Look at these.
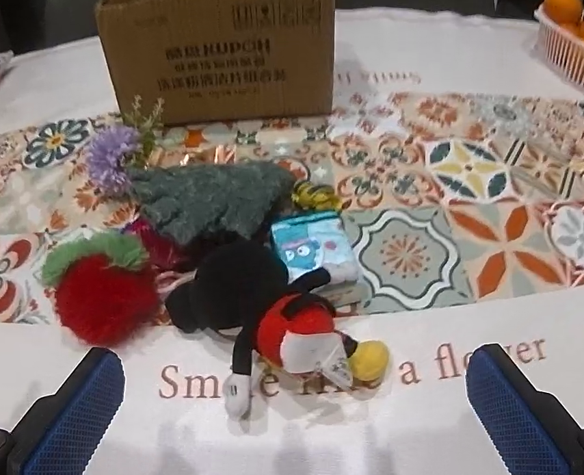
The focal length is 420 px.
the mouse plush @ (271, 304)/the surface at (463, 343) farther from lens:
the surface at (463, 343)
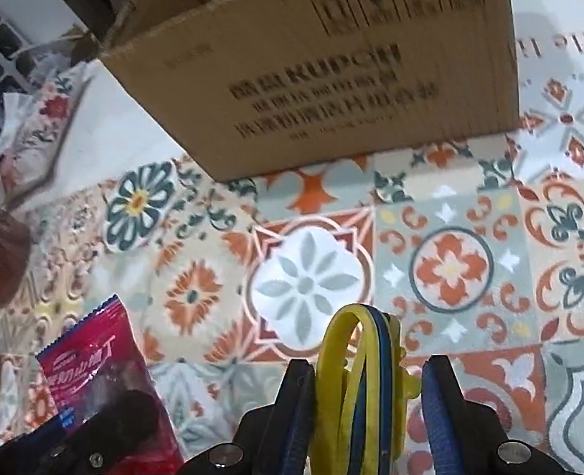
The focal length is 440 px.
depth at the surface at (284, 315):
27.9 cm
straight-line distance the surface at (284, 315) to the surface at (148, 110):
16.2 cm
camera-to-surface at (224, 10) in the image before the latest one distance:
34.2 cm
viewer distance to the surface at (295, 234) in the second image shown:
30.3 cm
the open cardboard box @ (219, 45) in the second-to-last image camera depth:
36.9 cm
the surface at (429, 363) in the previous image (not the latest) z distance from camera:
26.6 cm
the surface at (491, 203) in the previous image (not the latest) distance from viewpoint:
35.7 cm
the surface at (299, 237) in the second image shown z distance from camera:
30.0 cm
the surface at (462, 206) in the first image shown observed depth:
35.6 cm
